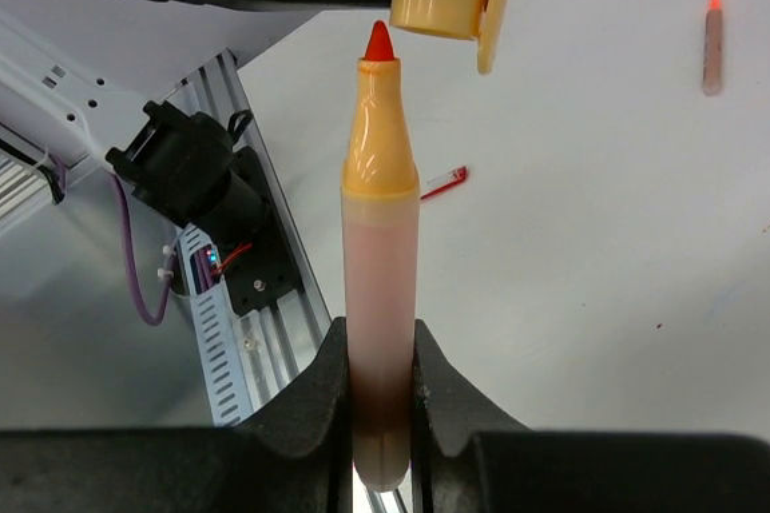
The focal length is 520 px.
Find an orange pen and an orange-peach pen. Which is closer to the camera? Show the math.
Orange pen: pixel (380, 171), depth ≈ 8.4 cm
Orange-peach pen: pixel (711, 68), depth ≈ 39.5 cm
Depths: 8.4 < 39.5
Answer: orange pen
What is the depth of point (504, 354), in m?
0.370
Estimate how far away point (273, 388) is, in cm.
43.6
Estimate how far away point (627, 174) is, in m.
0.391
